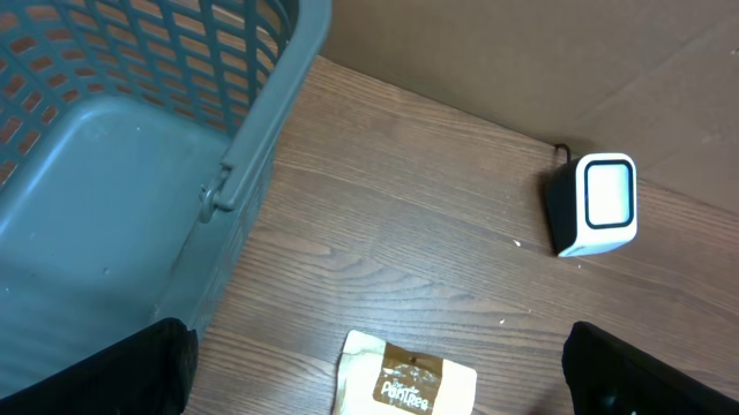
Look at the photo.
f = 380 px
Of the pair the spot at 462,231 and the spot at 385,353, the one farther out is the spot at 462,231.
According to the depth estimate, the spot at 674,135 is 48 cm from the camera.
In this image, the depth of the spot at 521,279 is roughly 49 cm.
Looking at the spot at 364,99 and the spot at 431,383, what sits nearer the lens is the spot at 431,383.
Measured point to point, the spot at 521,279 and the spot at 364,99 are 32 cm apart.
